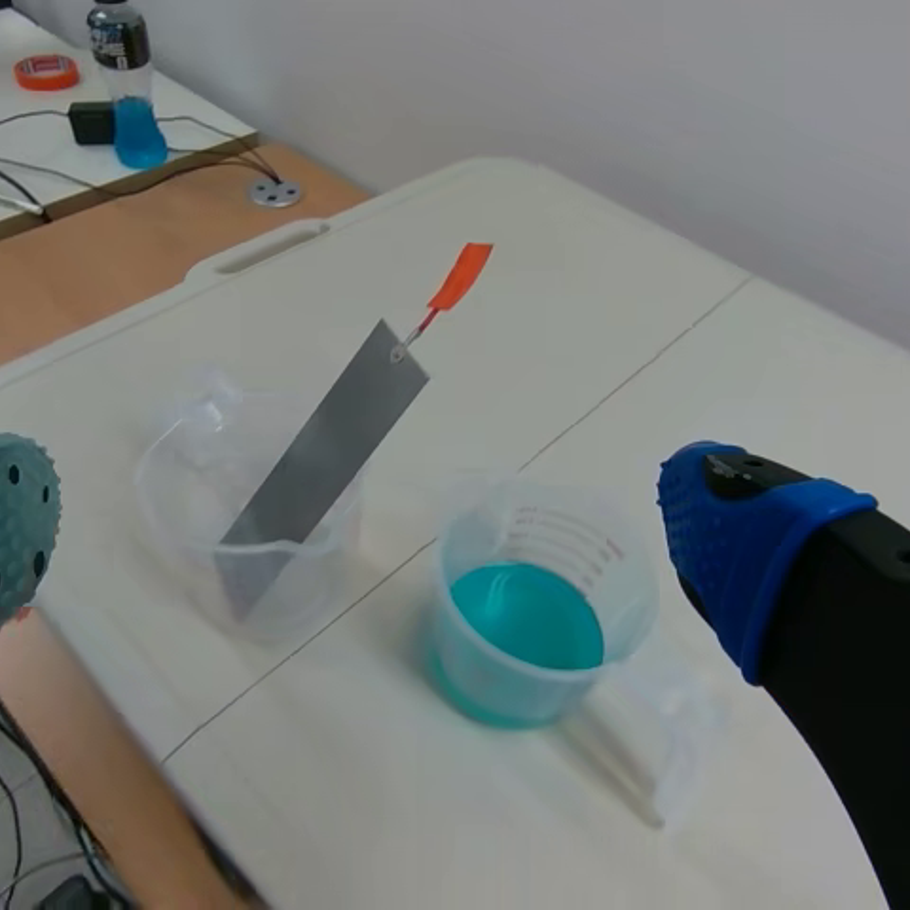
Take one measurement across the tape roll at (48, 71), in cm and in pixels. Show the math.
True size ≈ 9.5 cm
Edge pixels: (14, 76), (78, 71)
Size in the image = √((78 - 14)² + (76 - 71)²) = 64 px
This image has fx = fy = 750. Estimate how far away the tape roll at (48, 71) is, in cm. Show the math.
Depth = focal length · true size / size in the image = 750 · 9.5 / 64 = 111.3 cm
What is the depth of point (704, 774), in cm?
33.4
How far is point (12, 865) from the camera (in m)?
1.08
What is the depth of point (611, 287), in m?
0.57
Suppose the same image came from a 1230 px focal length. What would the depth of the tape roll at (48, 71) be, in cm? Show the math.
Depth = focal length · true size / size in the image = 1230 · 9.5 / 64 = 182.6 cm
